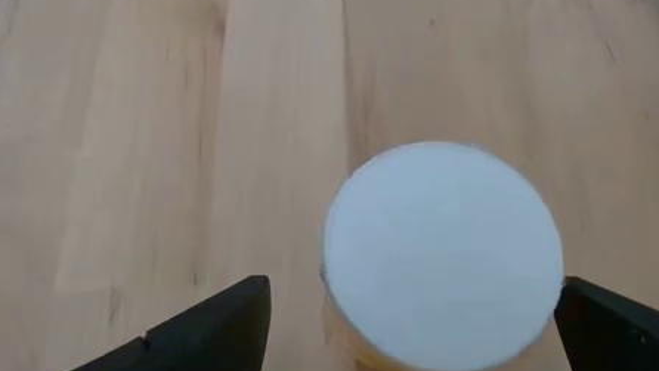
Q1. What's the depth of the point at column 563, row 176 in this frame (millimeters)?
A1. 163 millimeters

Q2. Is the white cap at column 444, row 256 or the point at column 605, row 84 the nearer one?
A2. the white cap at column 444, row 256

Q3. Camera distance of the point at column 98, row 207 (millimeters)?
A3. 162 millimeters

